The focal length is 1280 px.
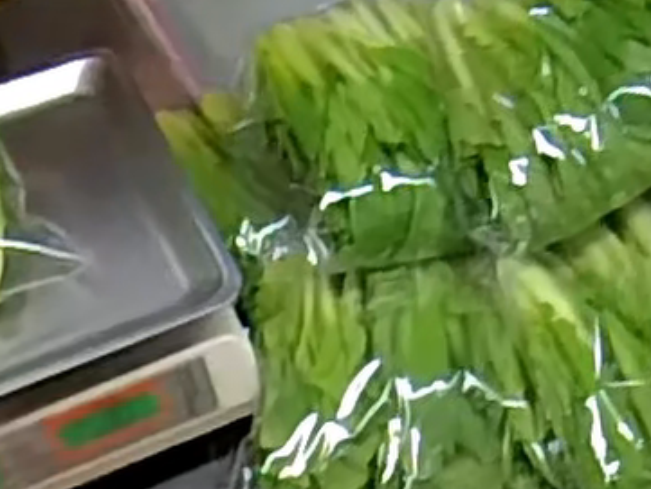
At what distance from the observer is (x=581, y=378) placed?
0.66 meters

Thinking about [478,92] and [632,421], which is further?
[478,92]

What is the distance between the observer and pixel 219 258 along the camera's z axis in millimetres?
705

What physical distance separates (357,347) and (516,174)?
128mm

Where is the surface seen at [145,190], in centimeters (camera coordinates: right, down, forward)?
(-10.4, -3.2, 76.4)

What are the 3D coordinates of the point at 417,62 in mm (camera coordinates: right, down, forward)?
(56, -111, 774)

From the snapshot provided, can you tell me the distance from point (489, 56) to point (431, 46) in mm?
54

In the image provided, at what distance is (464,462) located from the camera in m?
0.68

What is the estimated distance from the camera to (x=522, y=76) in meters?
0.71

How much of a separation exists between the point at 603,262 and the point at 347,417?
0.17 meters

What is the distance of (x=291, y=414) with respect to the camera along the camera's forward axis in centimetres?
68.5

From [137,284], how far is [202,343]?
1.88 inches

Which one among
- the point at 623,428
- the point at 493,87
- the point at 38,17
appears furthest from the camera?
the point at 38,17

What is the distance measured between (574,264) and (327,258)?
0.14 m

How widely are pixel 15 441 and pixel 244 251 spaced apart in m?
0.18

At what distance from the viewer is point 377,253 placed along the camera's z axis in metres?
0.72

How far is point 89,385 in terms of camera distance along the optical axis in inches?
27.06

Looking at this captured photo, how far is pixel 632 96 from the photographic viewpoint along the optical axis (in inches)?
26.81

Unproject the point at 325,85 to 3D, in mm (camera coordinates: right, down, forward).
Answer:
(0, -96, 776)

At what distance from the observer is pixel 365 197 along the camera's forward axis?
718 millimetres

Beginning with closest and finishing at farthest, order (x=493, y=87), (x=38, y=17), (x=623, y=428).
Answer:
(x=623, y=428), (x=493, y=87), (x=38, y=17)

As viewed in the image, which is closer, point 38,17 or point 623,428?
point 623,428

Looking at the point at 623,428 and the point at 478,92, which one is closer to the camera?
the point at 623,428
